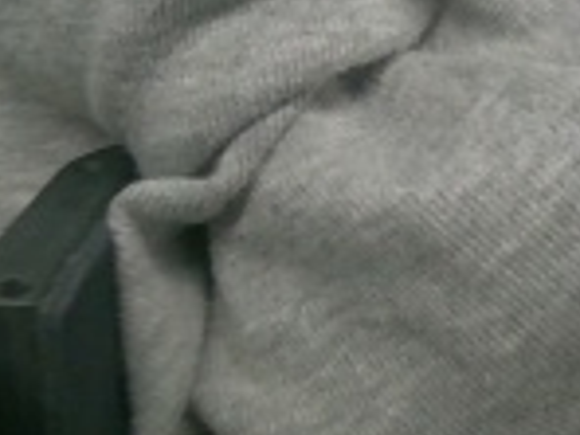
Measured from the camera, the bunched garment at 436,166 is seven centimetres away.
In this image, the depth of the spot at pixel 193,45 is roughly seven centimetres.
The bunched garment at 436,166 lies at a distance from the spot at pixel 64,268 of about three centimetres.
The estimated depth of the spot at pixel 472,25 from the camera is seven centimetres.
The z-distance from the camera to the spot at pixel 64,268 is seven centimetres.
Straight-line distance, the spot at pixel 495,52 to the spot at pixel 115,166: four centimetres.
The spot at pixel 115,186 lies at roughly eight centimetres from the camera.
